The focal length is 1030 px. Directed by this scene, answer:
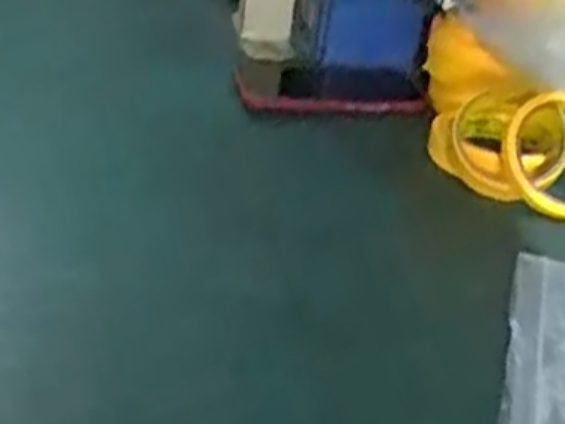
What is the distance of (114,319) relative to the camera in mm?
600

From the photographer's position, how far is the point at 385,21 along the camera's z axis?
994 millimetres

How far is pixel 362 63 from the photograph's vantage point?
1.02m

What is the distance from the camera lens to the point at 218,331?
24.12 inches

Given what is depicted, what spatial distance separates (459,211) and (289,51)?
0.25 metres

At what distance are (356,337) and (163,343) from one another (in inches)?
4.80

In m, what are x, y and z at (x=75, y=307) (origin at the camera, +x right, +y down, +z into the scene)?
(-0.125, 0.058, 0.614)

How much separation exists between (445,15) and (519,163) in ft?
0.66

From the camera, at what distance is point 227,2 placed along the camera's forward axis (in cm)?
114.0

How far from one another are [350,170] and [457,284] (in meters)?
0.31

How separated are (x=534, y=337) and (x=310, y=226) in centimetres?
35.0

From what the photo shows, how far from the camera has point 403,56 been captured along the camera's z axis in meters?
1.01

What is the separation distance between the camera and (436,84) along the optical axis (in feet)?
3.16

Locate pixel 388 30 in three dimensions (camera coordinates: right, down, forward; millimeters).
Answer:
(96, -167, 1000)

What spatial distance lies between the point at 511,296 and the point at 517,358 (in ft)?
0.22

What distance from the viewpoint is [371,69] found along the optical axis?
3.360ft

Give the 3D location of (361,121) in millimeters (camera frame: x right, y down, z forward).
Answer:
(70, -81, 965)

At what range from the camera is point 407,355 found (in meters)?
0.64
